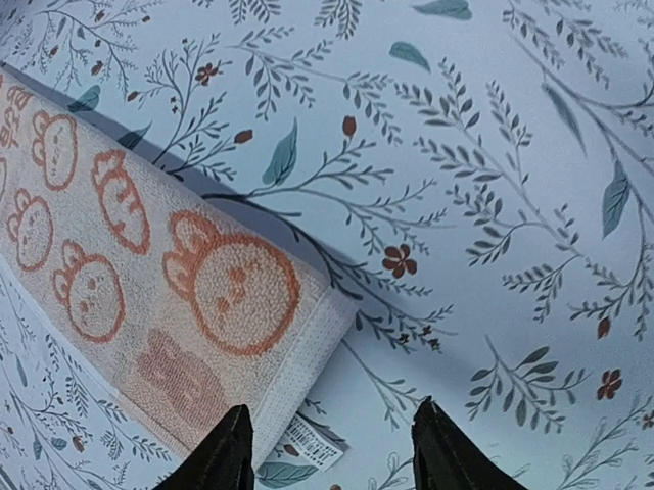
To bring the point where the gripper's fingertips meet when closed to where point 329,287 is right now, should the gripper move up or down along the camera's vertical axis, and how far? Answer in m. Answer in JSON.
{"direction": "up", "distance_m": 0.035}

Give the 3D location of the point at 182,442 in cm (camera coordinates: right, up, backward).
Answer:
(-7.8, -10.7, -15.4)

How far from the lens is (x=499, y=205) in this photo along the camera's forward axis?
0.453 ft

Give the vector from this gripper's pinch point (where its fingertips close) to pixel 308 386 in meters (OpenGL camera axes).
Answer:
(-0.010, -0.007, -0.043)

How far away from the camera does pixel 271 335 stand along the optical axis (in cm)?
13.6

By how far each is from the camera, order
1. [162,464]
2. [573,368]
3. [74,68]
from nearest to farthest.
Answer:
1. [573,368]
2. [162,464]
3. [74,68]

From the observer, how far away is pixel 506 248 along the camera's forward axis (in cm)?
13.7

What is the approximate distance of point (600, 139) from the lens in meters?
0.131

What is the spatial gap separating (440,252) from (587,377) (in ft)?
0.322

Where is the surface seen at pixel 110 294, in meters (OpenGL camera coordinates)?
(-0.118, -0.028, -0.162)

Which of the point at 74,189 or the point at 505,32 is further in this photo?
the point at 74,189

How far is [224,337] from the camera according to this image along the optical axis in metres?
0.141

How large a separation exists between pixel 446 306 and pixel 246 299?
8.3cm

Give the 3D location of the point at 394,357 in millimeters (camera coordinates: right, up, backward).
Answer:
(28, -49, -142)

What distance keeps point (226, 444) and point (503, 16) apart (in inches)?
8.48

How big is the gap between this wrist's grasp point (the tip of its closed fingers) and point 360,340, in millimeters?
53

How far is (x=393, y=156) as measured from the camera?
0.480 ft

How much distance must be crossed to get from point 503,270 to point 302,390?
0.099 meters

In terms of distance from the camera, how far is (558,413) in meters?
0.127

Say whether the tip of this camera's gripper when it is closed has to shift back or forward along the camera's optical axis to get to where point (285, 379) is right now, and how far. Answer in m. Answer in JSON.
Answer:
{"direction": "forward", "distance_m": 0.043}

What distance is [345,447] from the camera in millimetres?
142

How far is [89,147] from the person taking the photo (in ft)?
0.524

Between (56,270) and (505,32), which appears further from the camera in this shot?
(56,270)

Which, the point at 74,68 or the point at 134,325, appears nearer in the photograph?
the point at 134,325

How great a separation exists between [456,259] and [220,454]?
0.115 meters

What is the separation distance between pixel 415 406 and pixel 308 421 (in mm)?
49

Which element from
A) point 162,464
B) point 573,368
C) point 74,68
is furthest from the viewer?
point 74,68
